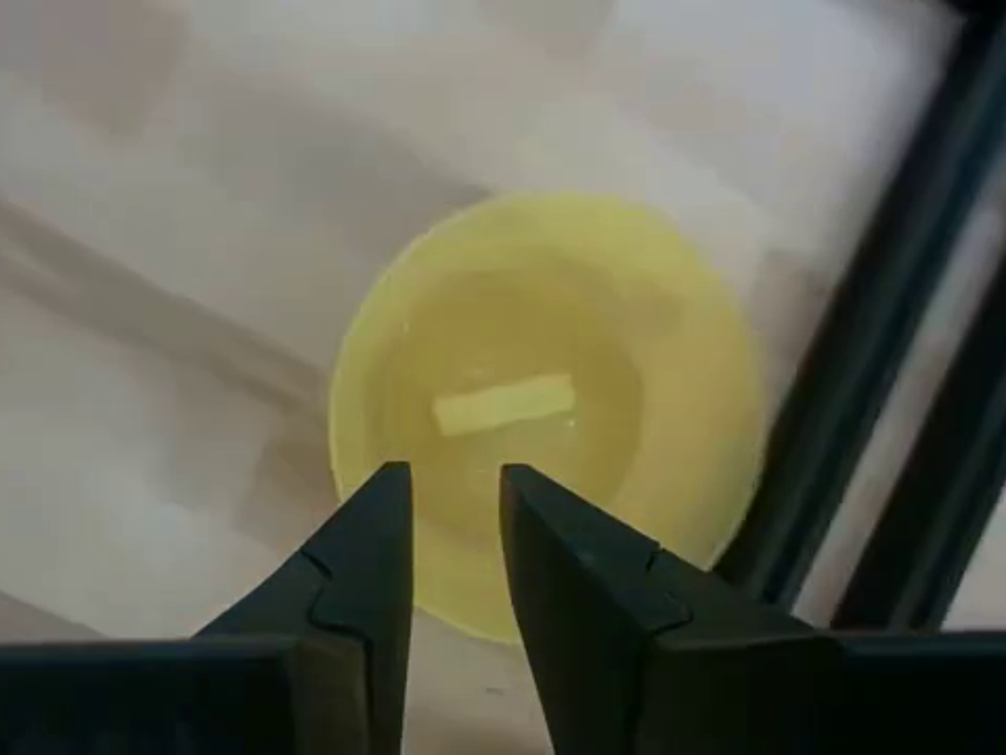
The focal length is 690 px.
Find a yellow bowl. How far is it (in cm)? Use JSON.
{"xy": [694, 389], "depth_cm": 22.0}
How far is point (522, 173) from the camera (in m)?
0.227
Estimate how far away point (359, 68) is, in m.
0.216
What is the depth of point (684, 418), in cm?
22.0
